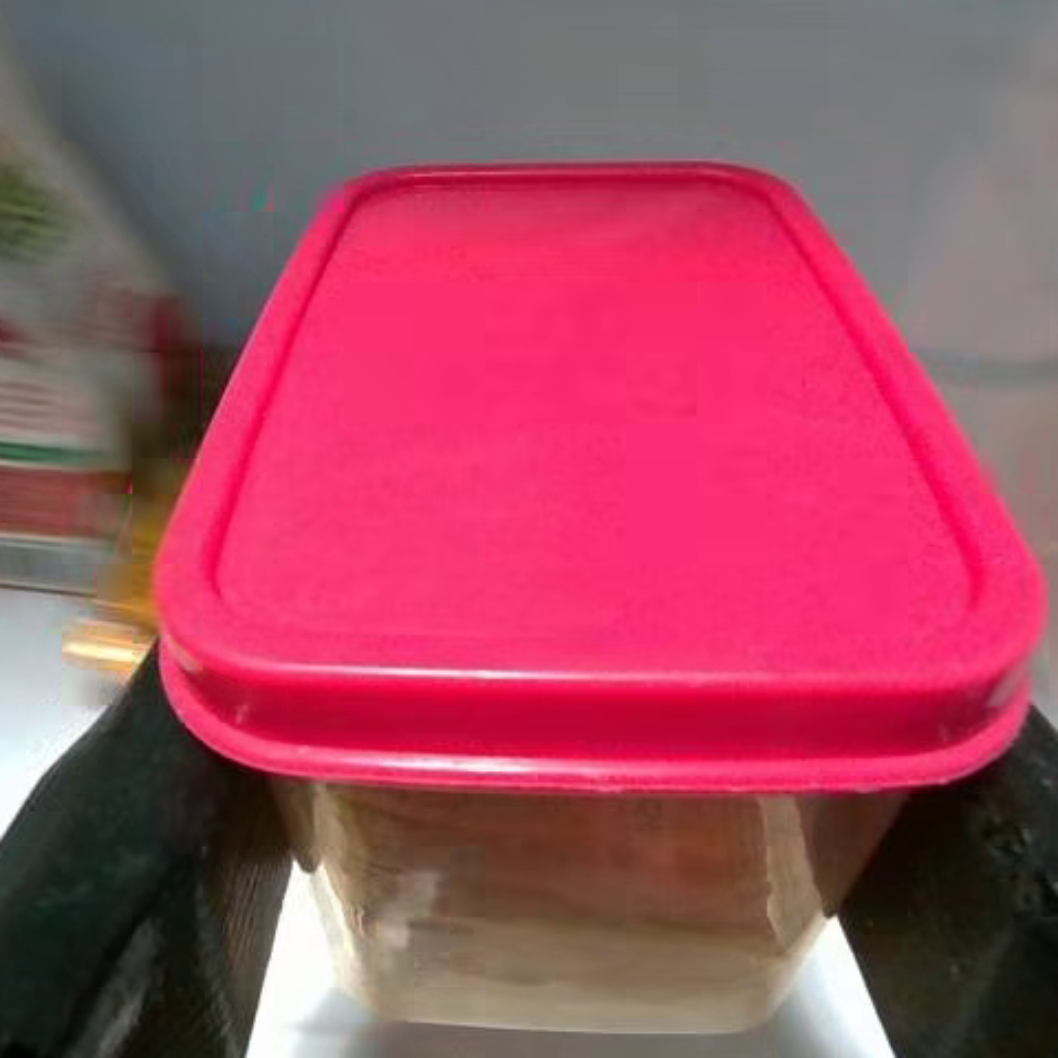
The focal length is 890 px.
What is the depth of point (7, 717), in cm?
17.2
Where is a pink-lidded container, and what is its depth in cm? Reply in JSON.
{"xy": [596, 567], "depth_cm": 6.1}
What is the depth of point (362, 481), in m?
0.067
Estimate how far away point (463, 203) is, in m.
0.104
